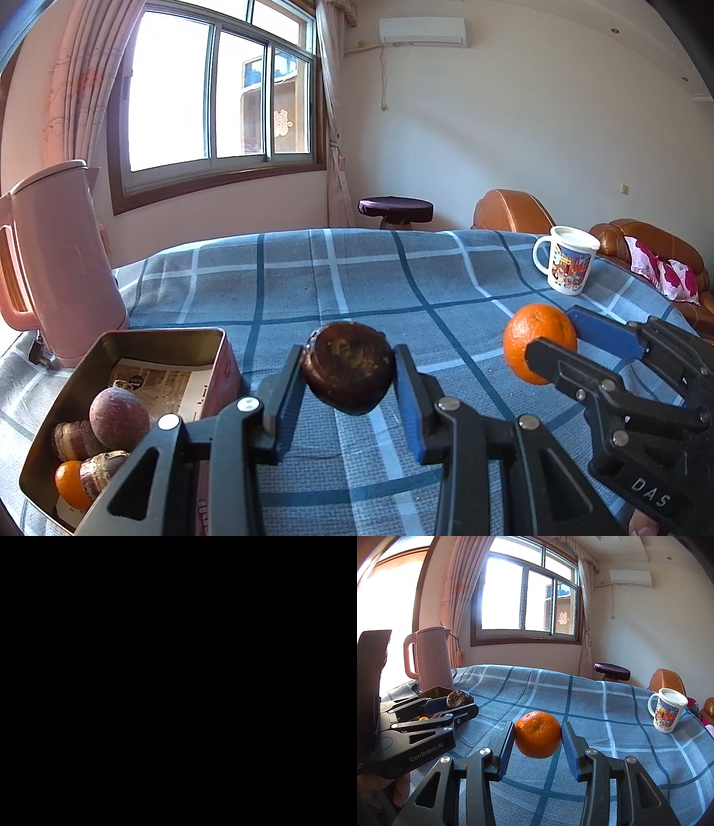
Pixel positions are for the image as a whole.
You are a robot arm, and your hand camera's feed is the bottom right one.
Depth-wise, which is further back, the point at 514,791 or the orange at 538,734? The point at 514,791, it's more distant.
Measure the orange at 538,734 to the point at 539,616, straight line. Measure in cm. My estimate is 182.2 cm.
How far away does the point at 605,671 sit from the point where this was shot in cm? Maybe 179.7 cm.
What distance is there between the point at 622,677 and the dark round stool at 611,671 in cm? They're about 18.6 cm apart.
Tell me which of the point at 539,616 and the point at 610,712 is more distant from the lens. The more distant is the point at 539,616.
